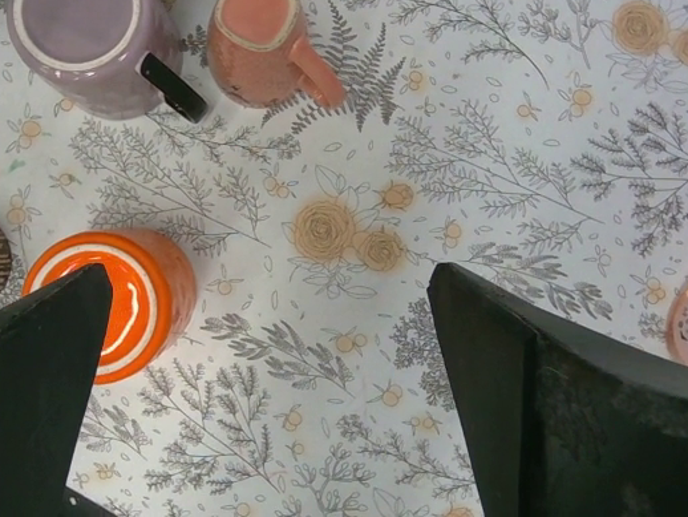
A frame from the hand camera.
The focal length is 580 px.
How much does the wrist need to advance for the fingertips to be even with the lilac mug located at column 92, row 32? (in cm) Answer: 19.1
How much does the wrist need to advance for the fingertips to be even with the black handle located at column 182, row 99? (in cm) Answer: 18.9
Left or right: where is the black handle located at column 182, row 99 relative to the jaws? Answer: left
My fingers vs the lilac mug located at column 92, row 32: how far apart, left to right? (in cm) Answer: left by 9.8
